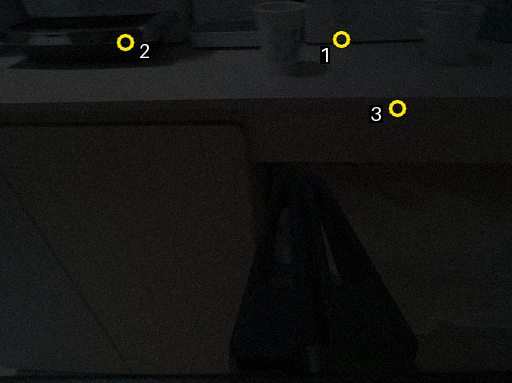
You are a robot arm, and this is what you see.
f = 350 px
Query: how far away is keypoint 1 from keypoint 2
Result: 37.2 centimetres
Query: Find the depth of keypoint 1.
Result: 62.9 centimetres
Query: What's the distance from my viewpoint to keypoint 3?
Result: 45.3 centimetres
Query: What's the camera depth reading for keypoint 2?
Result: 57.1 centimetres
